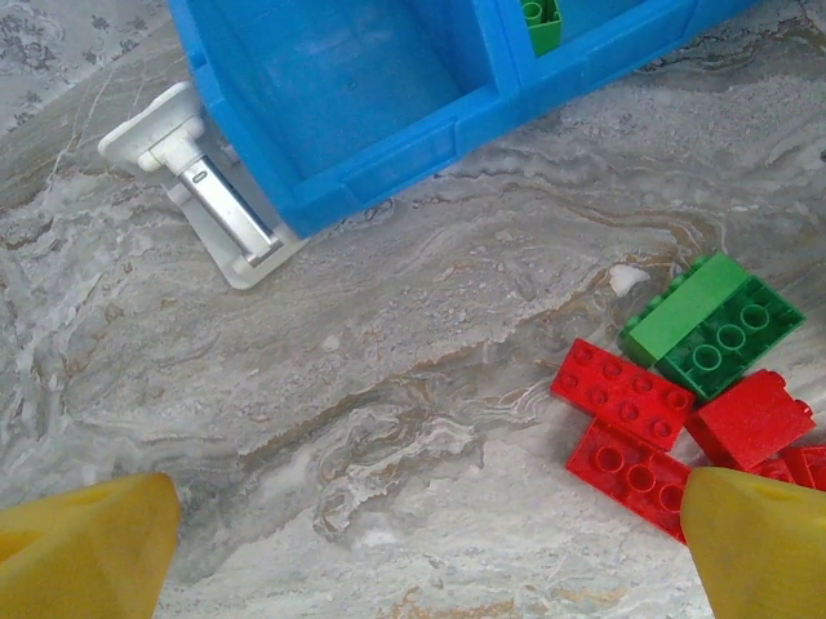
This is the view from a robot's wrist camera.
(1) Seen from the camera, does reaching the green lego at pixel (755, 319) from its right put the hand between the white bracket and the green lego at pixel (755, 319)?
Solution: no
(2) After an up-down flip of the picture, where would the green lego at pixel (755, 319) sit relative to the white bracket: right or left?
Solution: right
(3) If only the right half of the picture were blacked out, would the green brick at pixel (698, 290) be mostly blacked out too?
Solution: yes
